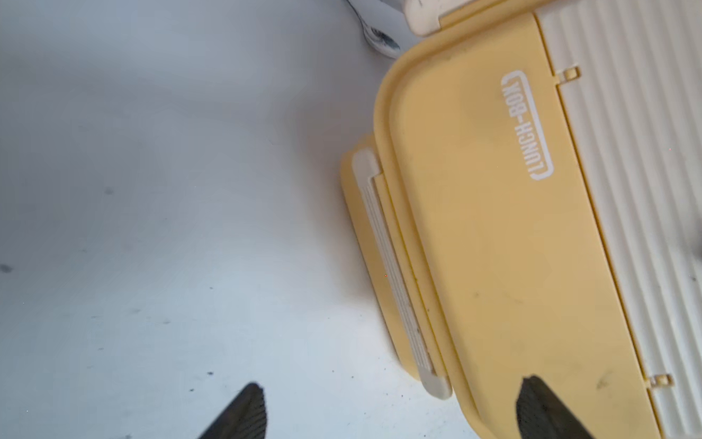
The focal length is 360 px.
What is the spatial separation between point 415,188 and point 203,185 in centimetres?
13.7

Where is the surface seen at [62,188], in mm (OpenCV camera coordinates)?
(-139, -15, 190)

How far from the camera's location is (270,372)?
22.2 cm

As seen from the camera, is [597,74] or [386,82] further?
[386,82]

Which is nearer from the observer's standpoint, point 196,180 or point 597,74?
point 597,74

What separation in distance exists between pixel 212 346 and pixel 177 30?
0.19 metres

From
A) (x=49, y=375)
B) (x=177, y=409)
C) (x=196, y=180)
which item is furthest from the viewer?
(x=196, y=180)

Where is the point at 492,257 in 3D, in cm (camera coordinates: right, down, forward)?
(6.2, 1.5, 15.1)

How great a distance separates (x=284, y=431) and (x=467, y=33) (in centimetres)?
22.0

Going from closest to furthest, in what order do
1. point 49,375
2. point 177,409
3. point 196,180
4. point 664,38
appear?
point 664,38 → point 49,375 → point 177,409 → point 196,180

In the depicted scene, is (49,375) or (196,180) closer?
(49,375)

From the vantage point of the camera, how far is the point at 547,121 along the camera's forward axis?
0.13 m

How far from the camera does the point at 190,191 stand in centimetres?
22.2

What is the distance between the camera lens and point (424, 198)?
15.8 cm

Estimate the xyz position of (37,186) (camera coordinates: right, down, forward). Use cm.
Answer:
(-14.7, -1.6, 18.5)

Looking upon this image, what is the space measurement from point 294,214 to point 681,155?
213 mm

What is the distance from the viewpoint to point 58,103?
0.20 meters

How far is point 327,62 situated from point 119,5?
0.15 meters

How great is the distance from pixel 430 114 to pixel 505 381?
0.382 feet

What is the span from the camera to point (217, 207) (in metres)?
0.23

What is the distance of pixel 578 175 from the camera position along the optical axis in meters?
0.13

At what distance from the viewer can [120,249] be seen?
19.7 cm

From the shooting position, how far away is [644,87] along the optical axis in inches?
4.75
